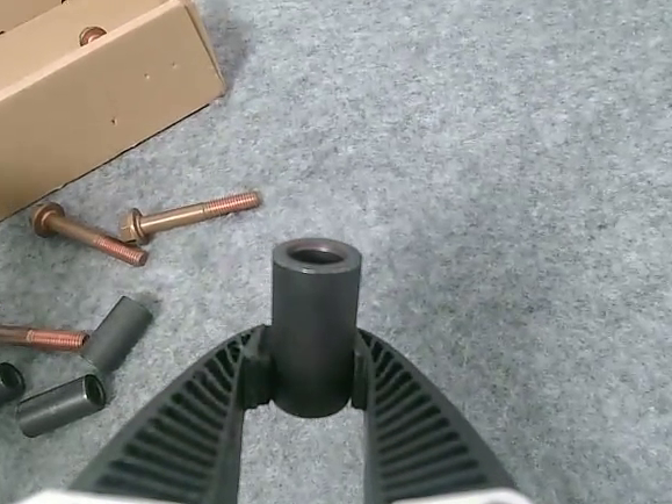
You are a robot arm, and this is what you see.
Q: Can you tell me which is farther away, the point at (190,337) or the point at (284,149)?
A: point at (284,149)
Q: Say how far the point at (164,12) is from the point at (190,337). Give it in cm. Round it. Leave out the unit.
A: 17
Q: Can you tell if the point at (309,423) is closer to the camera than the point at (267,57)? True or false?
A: True
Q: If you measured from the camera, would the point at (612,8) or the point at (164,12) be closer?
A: point at (164,12)
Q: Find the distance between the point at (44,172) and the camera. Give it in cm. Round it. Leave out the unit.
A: 31
